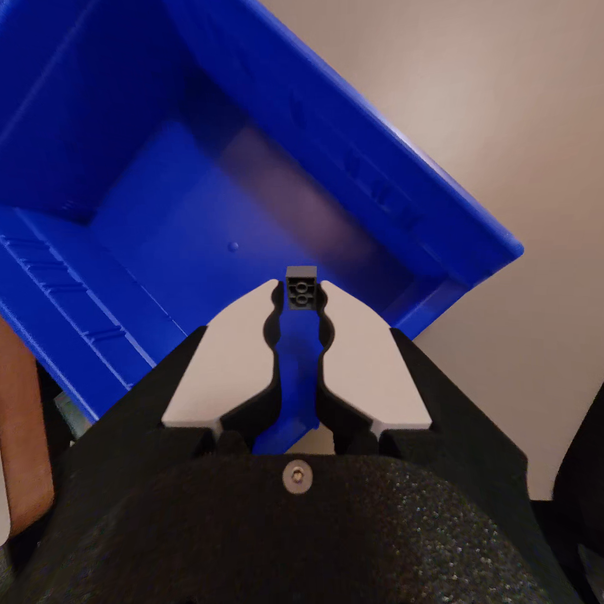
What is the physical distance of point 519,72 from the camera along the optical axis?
0.616 feet

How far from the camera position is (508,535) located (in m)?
0.045

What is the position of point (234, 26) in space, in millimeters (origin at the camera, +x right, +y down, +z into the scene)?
(-36, -148, 136)

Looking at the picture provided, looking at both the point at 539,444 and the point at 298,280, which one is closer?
the point at 298,280

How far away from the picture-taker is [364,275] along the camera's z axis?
0.214 m

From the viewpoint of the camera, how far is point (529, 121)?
18.9 centimetres

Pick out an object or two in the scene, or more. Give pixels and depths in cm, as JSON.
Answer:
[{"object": "empty blue bin", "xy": [183, 202], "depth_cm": 23.7}, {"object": "small dark grey brick", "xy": [301, 287], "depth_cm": 14.1}]

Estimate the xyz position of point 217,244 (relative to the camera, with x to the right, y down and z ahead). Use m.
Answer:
(-0.078, -0.053, 0.234)

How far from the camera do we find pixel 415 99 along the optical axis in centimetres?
20.1

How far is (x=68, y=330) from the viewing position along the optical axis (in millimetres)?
168

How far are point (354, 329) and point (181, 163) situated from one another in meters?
0.237

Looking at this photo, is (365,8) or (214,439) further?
(365,8)

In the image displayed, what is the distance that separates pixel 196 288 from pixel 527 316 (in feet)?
0.914

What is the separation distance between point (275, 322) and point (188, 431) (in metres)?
0.049

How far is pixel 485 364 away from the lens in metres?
0.202

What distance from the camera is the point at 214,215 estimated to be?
23.3cm

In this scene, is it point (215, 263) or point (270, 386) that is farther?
point (215, 263)

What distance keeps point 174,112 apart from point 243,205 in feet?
0.357
